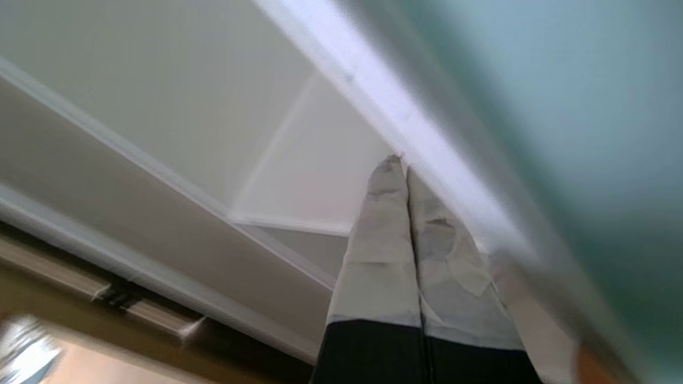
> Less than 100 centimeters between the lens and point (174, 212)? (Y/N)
Y.
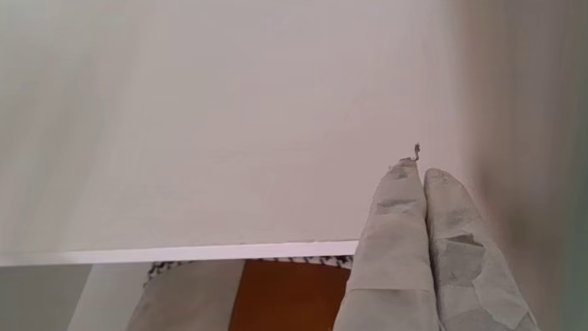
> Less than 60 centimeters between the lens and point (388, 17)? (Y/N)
Y.
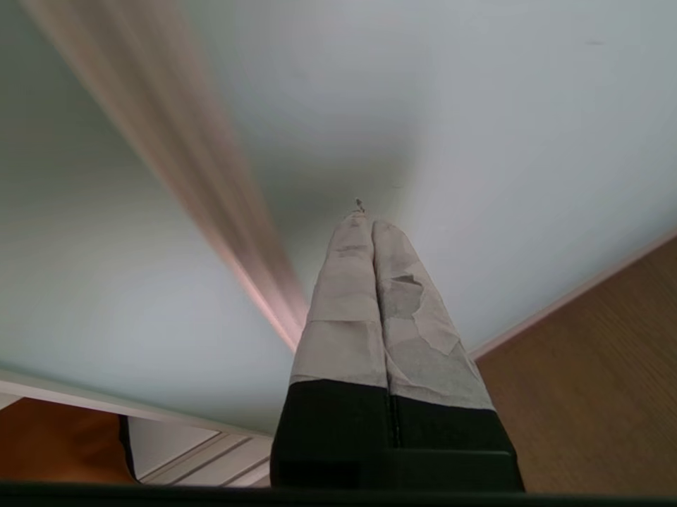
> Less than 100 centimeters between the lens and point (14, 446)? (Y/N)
Y.
